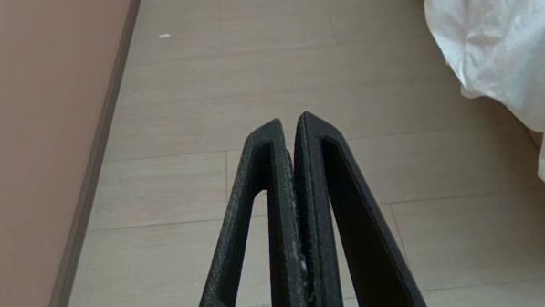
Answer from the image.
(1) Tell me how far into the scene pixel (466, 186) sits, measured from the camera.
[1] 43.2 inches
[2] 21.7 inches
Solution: [1] 43.2 inches
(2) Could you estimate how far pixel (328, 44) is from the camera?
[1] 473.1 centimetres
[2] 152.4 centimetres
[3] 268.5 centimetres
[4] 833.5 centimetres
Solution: [2] 152.4 centimetres
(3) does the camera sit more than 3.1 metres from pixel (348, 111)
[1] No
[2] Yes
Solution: [1] No
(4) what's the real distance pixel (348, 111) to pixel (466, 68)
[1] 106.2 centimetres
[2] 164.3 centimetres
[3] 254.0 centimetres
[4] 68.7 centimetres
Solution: [4] 68.7 centimetres
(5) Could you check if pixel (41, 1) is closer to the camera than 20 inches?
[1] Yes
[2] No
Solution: [2] No
